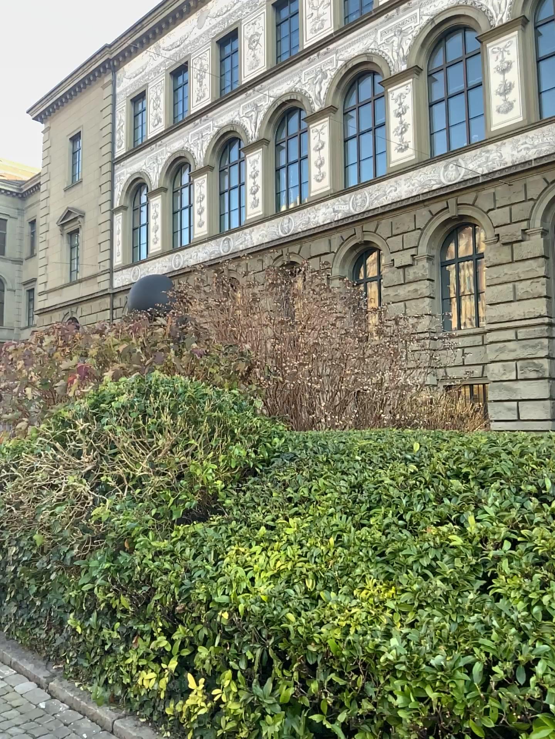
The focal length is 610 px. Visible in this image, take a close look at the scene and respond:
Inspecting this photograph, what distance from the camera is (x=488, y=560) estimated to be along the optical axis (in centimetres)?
259

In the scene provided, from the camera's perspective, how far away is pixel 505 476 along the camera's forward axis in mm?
3127

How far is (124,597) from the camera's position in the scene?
3.60 meters

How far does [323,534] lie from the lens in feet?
10.5

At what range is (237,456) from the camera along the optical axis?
4.25 m

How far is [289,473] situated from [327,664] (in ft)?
5.07

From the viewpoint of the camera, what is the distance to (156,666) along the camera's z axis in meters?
3.29

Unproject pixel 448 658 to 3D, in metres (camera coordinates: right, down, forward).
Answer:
(0.63, 1.08, 2.24)

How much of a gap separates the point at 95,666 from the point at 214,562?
3.94ft

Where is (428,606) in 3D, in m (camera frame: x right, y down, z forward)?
(0.62, 1.00, 2.50)

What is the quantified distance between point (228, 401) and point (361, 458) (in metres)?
1.20

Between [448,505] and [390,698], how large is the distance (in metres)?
1.01

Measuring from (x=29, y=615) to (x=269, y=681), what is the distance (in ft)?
7.76

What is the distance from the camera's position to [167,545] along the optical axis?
3.61 meters

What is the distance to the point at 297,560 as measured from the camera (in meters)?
3.08

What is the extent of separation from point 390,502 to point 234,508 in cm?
103

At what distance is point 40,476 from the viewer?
4.62 meters

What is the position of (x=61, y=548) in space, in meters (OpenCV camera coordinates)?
(-1.46, 1.27, 4.18)
